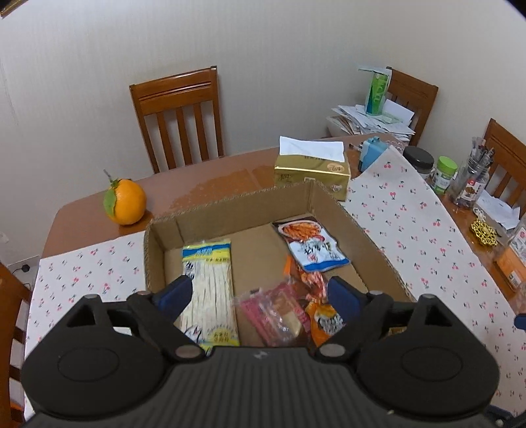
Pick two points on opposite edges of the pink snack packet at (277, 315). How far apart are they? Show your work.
Real size ≈ 5.2 cm
Edges: (254, 327), (300, 305)
Size in the image = √((300 − 254)² + (327 − 305)²) = 51 px
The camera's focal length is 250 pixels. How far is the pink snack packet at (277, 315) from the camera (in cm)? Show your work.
Depth = focal length × real size ÷ size in the image = 250 × 5.2 ÷ 51 = 25.5 cm
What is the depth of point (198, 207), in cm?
31.8
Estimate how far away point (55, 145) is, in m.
0.842
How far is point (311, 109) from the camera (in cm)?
122.2
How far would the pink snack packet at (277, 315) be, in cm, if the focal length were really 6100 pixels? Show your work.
Depth = focal length × real size ÷ size in the image = 6100 × 5.2 ÷ 51 = 622.0 cm
